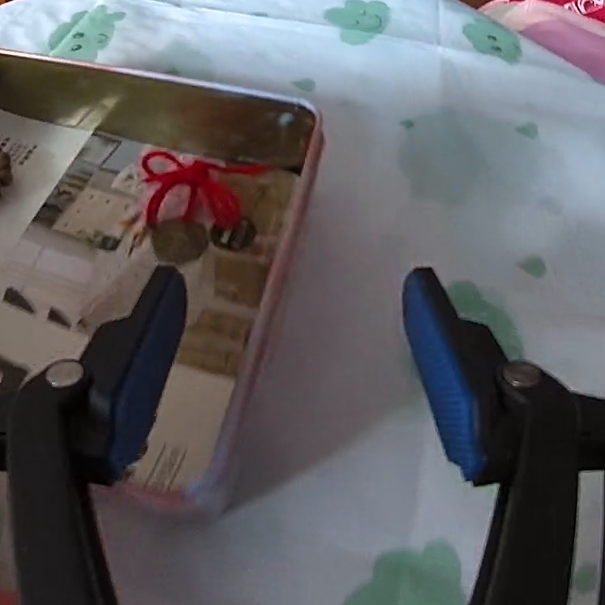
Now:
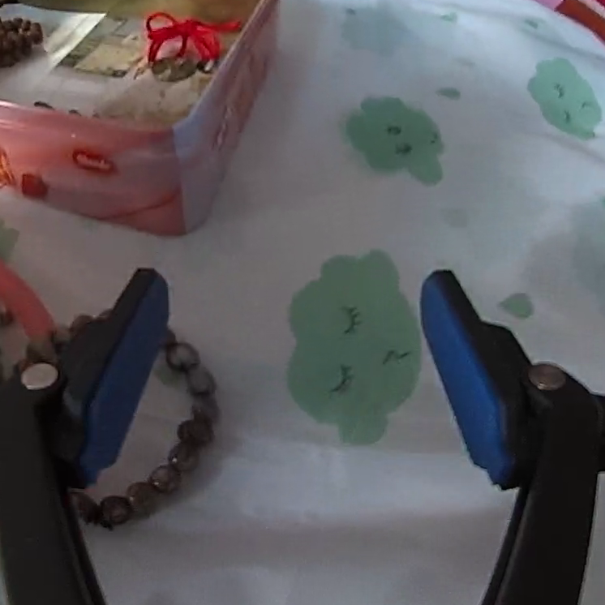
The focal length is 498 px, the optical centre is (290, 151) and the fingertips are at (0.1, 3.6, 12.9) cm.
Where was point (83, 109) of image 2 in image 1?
[65, 308]
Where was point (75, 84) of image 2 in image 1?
[54, 260]
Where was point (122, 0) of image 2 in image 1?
[114, 113]
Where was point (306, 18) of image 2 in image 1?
[350, 136]
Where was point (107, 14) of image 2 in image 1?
[95, 131]
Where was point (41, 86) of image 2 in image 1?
[12, 260]
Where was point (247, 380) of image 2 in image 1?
out of view
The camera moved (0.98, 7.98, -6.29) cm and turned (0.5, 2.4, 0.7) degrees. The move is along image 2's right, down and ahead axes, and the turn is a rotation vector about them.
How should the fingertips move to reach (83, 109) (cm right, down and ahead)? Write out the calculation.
Same point in image 1: (65, 308)
Lens distortion: too large to triangulate
Depth ≈ 22.3 cm
Right of the camera ≈ -9.9 cm
Down from the camera ≈ -2.0 cm
From the fingertips = (right, down, depth) - fingertips = (-9.9, -2.0, 22.3) - (0.1, 3.6, 12.9) = (-10.0, -5.6, 9.4) cm
Between the fingers? no
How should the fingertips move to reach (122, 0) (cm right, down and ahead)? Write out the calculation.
Same point in image 1: (114, 113)
Lens distortion: too large to triangulate
Depth ≈ 28.3 cm
Right of the camera ≈ -10.3 cm
Down from the camera ≈ -9.2 cm
From the fingertips = (right, down, depth) - fingertips = (-10.3, -9.2, 28.3) - (0.1, 3.6, 12.9) = (-10.4, -12.8, 15.4) cm
Between the fingers? no
